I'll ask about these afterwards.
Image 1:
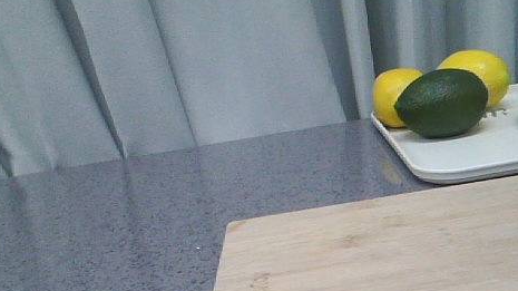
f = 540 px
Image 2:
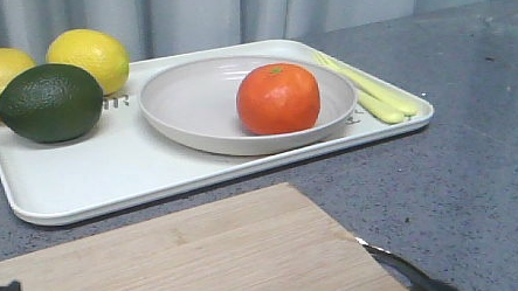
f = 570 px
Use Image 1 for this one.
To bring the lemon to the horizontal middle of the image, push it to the left.
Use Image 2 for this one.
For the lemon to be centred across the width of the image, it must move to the right.
